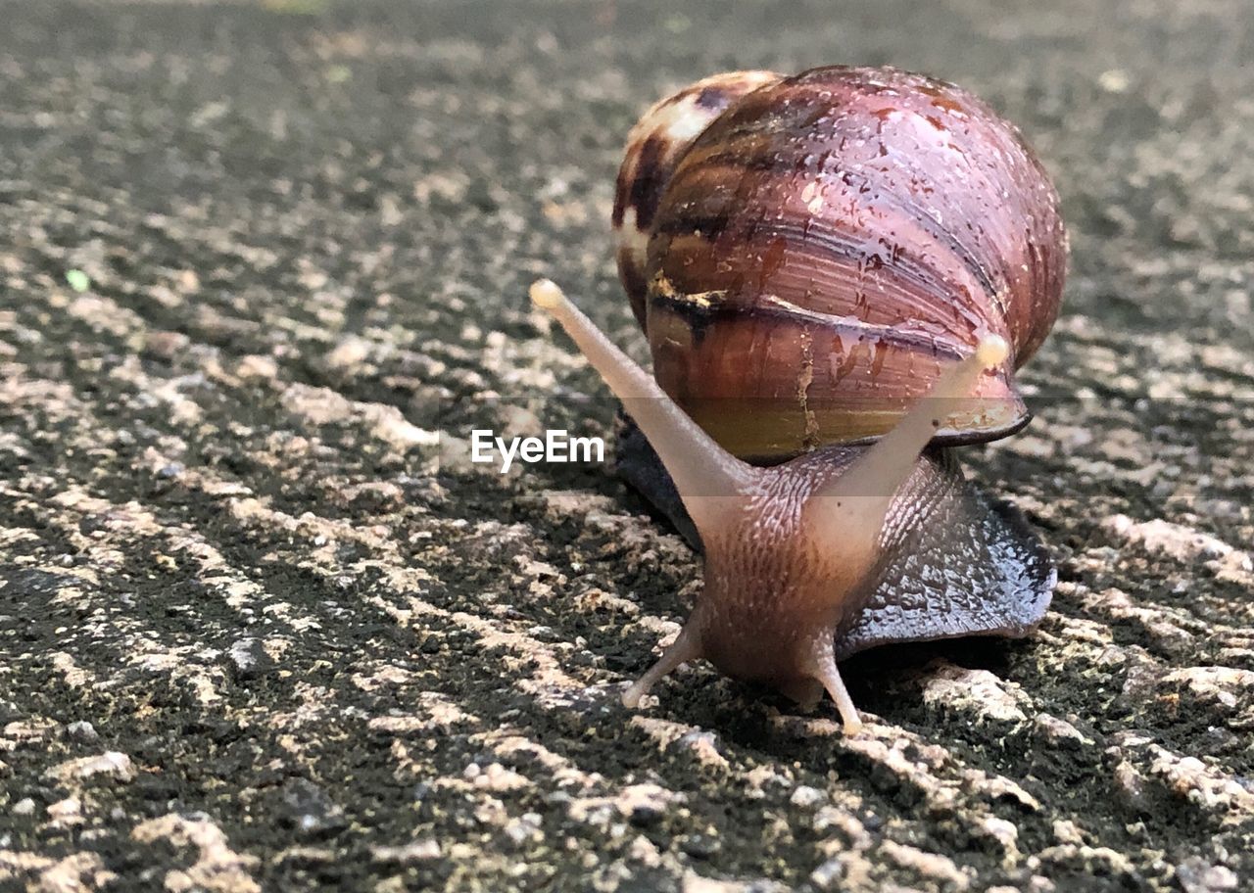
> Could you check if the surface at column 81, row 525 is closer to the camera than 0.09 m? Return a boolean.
False
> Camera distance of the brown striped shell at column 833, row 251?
13.2 cm.
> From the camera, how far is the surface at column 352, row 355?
17.9 cm.
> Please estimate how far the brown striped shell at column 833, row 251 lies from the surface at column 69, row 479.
7.9 cm.
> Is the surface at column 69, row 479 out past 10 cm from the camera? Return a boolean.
True
